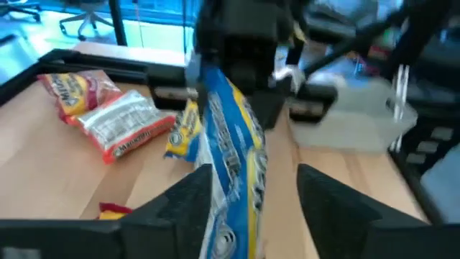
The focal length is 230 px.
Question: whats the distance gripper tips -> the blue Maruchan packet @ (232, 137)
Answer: ~0.042 m

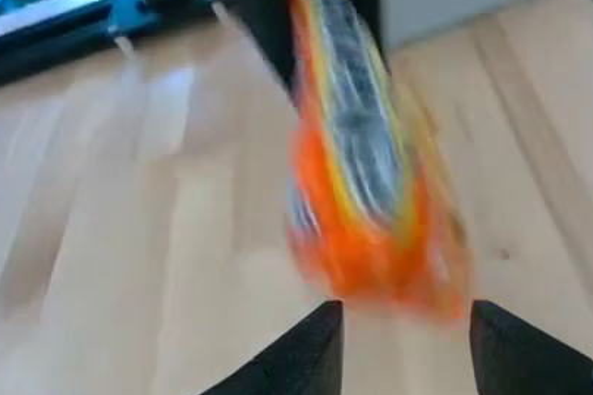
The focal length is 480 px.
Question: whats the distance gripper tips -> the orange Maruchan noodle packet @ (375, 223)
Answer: ~0.028 m

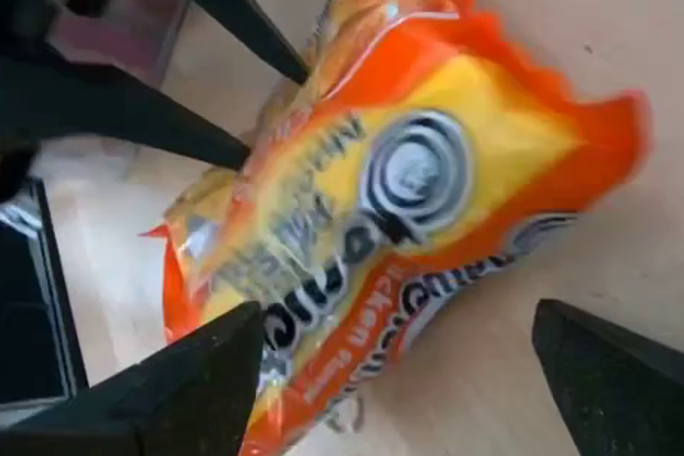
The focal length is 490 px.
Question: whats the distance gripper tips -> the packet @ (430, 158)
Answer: ~0.038 m

